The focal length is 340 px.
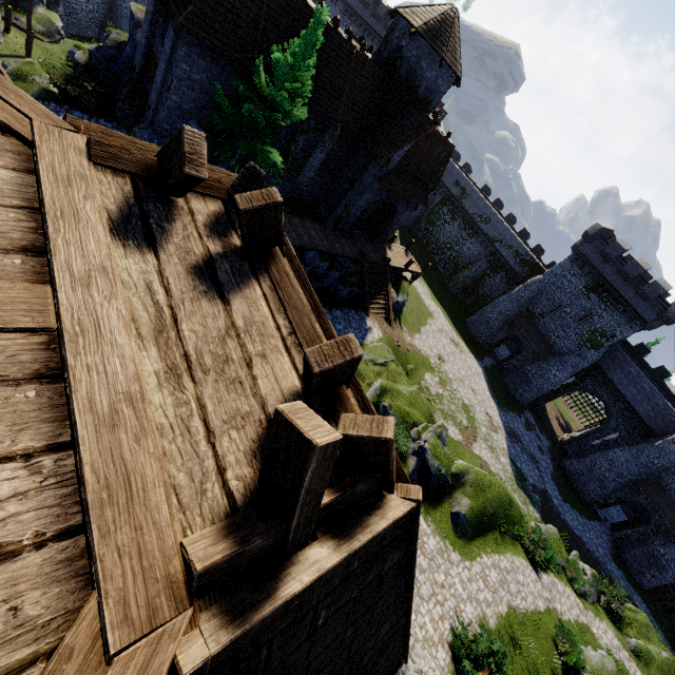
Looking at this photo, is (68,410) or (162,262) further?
(162,262)

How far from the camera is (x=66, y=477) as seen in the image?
122 cm

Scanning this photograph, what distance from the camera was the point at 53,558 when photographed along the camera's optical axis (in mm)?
1091

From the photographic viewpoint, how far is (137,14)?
1917 cm

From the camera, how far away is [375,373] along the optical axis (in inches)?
846

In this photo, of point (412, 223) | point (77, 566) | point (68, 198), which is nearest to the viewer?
point (77, 566)

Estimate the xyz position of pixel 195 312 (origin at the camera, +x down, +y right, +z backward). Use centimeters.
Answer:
(-14, -82, -195)

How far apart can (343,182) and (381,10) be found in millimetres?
38888

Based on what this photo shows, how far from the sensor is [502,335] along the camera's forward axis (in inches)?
1630

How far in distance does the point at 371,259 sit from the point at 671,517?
36423 mm

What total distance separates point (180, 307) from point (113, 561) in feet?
4.00

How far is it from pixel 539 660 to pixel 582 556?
61.0 ft

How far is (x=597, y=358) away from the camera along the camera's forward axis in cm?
3550

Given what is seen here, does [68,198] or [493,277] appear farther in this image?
[493,277]

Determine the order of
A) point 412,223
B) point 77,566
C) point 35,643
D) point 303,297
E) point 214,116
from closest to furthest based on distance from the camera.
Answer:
point 35,643 → point 77,566 → point 303,297 → point 214,116 → point 412,223

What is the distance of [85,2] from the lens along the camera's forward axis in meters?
30.7

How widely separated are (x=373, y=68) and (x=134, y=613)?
26734 mm

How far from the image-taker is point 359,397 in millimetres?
2352

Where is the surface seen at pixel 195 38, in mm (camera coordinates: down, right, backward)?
(-13303, -6311, -15016)

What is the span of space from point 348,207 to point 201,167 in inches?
926

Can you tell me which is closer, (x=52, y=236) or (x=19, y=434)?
(x=19, y=434)

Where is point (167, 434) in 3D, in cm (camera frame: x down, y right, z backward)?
(42, -75, -148)

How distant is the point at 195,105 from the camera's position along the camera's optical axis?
56.6 ft
